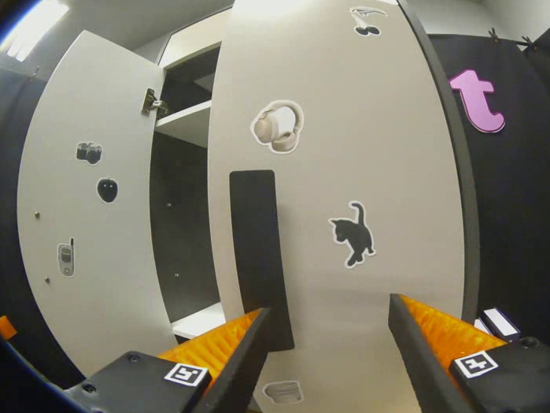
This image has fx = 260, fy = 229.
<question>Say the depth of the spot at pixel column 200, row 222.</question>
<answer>23.4 inches</answer>
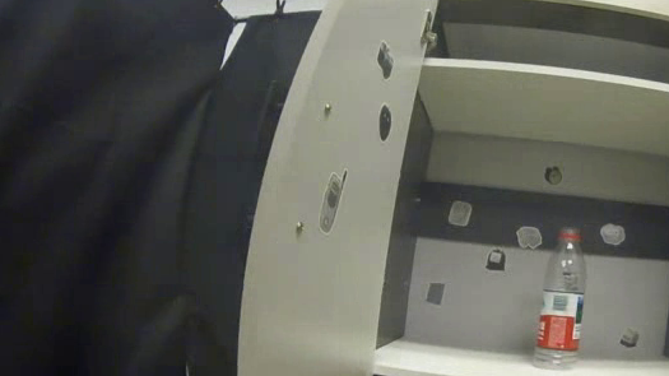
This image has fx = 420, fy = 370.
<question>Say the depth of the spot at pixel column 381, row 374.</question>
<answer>17.6 inches</answer>
